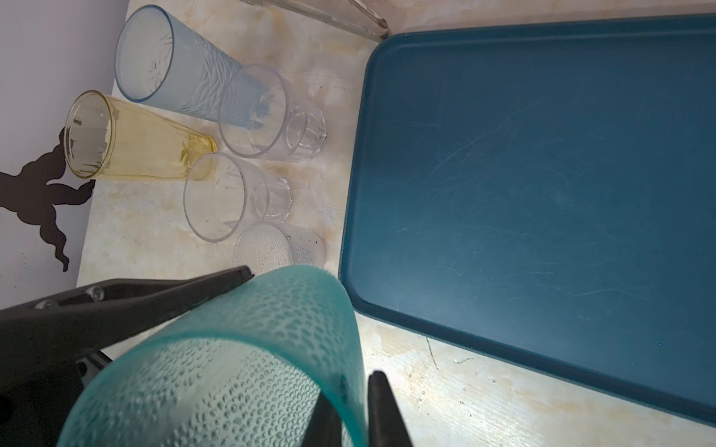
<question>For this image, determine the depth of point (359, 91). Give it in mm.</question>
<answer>359 millimeters.</answer>
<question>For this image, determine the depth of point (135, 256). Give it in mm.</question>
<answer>502 millimeters.</answer>
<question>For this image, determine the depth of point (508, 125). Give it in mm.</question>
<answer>296 millimeters.</answer>
